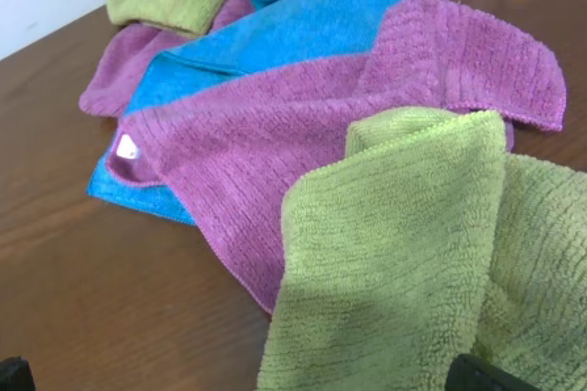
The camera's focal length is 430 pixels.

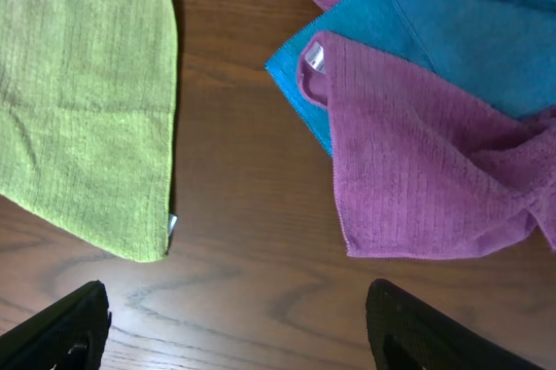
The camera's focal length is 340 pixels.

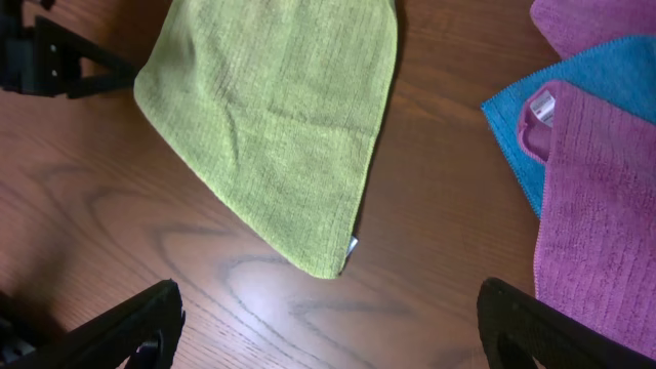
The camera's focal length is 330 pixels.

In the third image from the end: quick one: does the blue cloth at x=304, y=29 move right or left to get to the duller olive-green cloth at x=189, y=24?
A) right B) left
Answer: B) left
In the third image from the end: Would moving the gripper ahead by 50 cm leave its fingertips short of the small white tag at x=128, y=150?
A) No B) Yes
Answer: A) No
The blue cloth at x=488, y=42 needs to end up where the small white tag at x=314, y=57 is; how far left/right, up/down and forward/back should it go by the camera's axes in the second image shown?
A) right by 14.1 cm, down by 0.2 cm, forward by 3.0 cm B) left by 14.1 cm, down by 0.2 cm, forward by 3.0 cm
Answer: B) left by 14.1 cm, down by 0.2 cm, forward by 3.0 cm
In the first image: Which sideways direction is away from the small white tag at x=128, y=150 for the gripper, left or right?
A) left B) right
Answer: B) right
